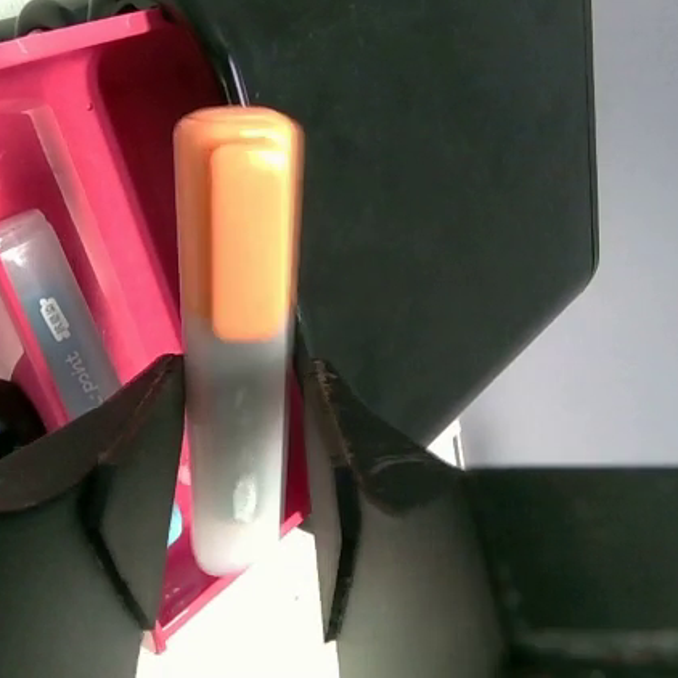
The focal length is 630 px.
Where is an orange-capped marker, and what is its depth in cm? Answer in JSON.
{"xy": [236, 155], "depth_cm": 11.6}
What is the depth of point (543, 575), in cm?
3.1
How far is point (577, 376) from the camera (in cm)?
50.9
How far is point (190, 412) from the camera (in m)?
0.14
